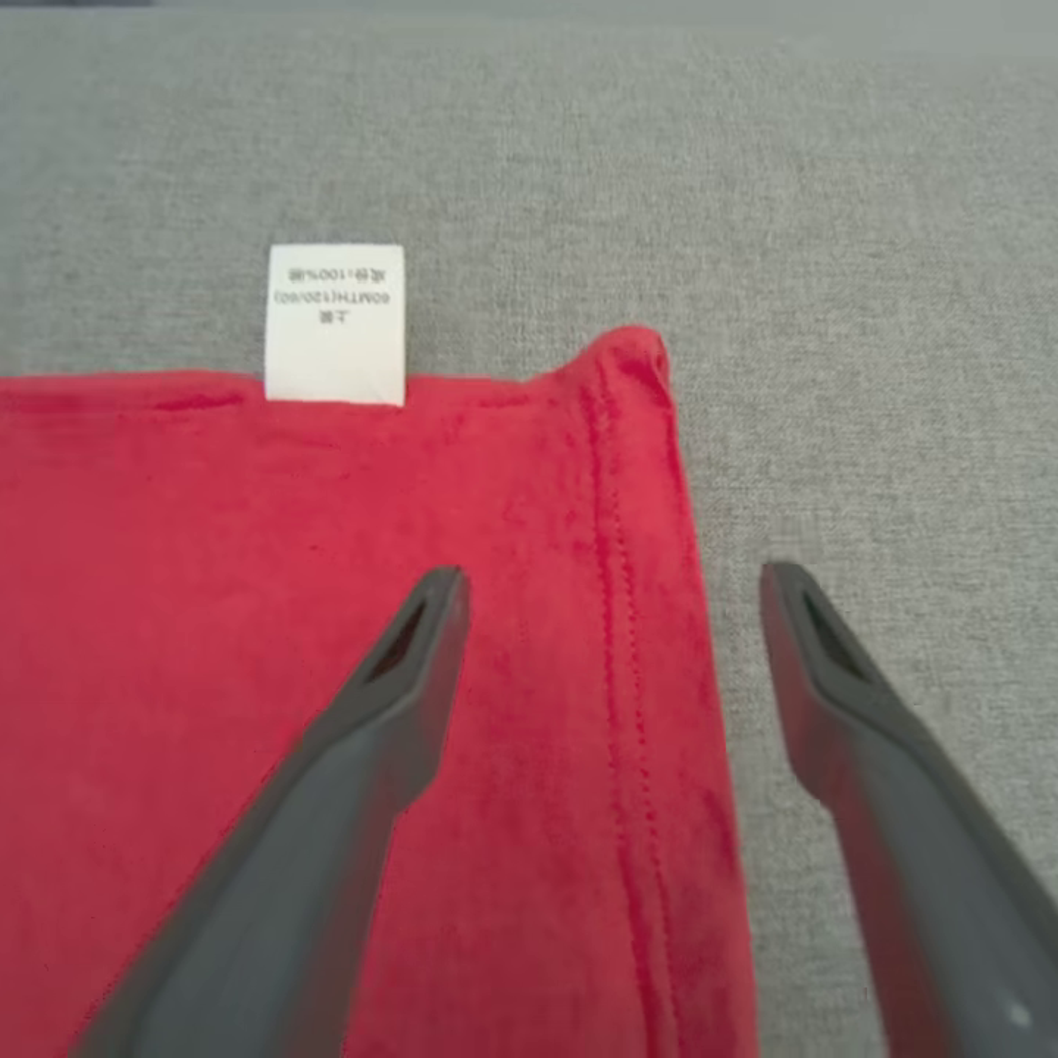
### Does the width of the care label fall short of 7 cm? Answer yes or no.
yes

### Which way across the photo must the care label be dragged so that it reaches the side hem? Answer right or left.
right

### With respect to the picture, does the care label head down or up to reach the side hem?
down

